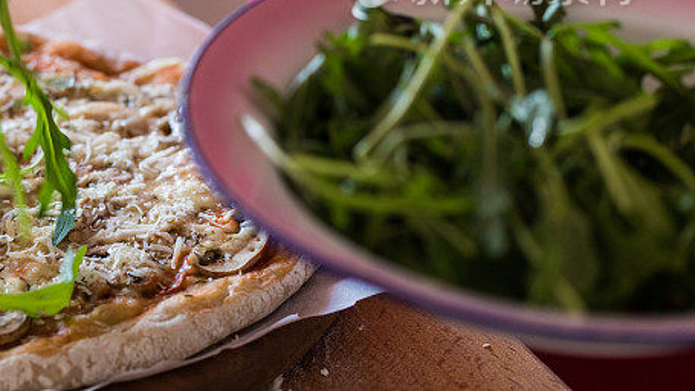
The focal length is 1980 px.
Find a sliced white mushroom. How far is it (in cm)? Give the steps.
Location: (229, 252)
Edge pixels: (194, 266), (266, 239)
Apparent span = √((266 - 194)² + (266 - 239)²) = 77 px
Physical span ≈ 3.2 cm
Distance = focal length · physical span / apparent span = 1980 · 3.2 / 77 = 82.3 cm
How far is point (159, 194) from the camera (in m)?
0.86
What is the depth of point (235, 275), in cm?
80.4
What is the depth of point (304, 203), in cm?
64.9
